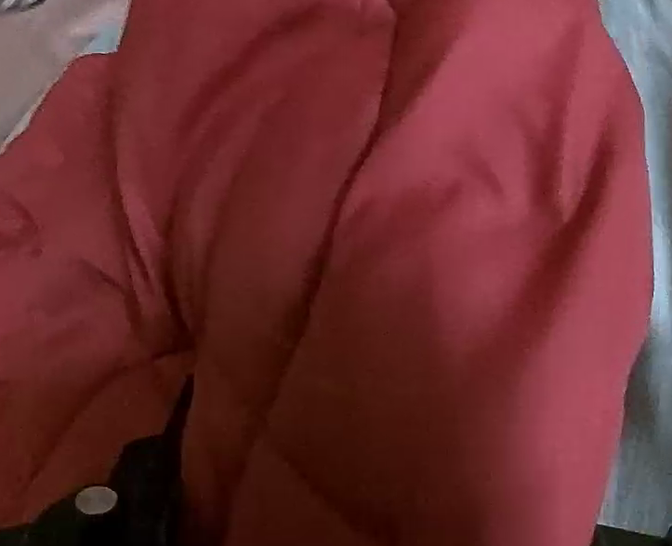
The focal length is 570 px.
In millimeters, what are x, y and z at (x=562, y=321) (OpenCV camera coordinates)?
(31, 7, 74)

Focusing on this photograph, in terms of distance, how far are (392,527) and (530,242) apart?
45mm

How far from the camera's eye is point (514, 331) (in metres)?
0.074

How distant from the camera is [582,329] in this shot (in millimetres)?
75

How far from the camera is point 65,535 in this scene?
71 millimetres

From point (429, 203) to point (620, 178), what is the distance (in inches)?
1.28

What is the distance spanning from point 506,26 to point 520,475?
7.2 centimetres

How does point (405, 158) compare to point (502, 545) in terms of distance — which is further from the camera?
point (405, 158)

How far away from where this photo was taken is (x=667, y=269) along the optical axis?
15.0 cm

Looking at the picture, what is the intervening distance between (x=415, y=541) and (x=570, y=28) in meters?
0.089

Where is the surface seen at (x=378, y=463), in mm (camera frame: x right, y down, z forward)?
(6, 26, 75)

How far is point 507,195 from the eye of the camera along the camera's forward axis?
8.4 cm

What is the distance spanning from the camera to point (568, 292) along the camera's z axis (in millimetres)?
76

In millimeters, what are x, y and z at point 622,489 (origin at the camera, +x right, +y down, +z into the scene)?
(81, 62, 140)

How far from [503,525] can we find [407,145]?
0.056m

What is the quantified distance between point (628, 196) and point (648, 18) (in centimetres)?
13.9

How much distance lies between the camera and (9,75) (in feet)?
1.546

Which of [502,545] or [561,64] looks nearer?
[502,545]

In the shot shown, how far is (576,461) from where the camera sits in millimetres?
68

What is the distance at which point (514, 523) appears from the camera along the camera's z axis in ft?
0.214
